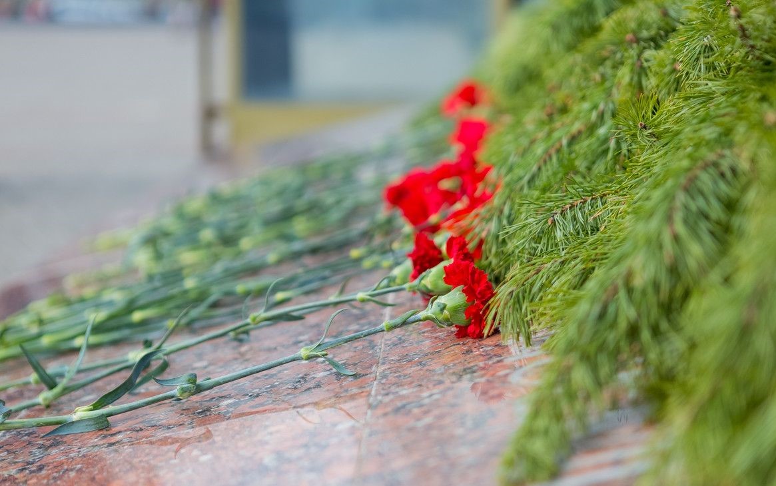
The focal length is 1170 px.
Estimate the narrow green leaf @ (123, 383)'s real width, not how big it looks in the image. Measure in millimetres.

It measures about 8 millimetres.

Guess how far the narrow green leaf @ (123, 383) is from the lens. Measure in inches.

About 32.9 inches.

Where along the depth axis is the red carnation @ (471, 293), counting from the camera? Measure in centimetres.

I'd estimate 78.1 centimetres.

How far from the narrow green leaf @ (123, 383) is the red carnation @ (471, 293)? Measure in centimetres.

roughly 25.9 centimetres

